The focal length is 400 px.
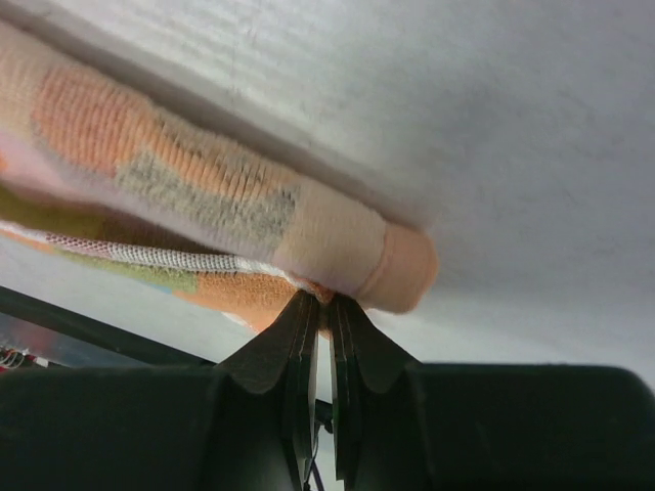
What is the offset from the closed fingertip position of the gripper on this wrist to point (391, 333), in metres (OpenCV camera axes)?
(0.033, 0.023, 0.036)

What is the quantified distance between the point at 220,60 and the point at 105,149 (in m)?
0.038

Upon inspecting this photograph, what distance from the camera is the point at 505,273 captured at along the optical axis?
12.0 centimetres

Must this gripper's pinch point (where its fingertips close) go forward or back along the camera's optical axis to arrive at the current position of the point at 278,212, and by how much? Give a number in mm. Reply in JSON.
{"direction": "back", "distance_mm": 44}

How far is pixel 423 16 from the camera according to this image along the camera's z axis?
0.215 ft

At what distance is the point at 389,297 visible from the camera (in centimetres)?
12.2

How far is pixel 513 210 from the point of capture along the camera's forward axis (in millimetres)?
97

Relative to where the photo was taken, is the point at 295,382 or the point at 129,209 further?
the point at 129,209

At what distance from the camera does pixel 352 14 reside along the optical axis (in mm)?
68

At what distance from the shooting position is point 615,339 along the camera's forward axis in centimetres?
13.5

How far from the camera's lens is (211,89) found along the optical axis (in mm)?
91

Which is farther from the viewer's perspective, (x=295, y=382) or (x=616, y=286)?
(x=616, y=286)

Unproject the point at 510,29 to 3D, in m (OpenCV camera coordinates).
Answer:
(0.029, -0.034, 0.064)

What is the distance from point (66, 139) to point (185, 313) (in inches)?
6.58

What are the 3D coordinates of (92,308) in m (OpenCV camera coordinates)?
(-0.178, 0.049, 0.305)

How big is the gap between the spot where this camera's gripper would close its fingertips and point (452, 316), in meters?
0.053

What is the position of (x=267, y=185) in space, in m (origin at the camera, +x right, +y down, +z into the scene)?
(-0.015, -0.015, 0.103)

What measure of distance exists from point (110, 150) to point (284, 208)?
0.044 meters

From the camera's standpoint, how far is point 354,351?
0.283 feet

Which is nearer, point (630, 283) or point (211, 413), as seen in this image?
point (211, 413)

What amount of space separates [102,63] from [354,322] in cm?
8.8

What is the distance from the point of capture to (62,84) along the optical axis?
0.093 meters

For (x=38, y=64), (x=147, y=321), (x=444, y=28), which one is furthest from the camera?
(x=147, y=321)

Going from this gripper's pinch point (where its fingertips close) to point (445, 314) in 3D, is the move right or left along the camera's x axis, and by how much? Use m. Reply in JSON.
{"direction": "right", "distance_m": 0.049}

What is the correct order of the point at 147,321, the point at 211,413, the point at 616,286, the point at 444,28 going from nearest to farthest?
1. the point at 211,413
2. the point at 444,28
3. the point at 616,286
4. the point at 147,321

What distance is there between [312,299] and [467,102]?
0.076m

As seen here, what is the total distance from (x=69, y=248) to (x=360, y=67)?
12.8cm
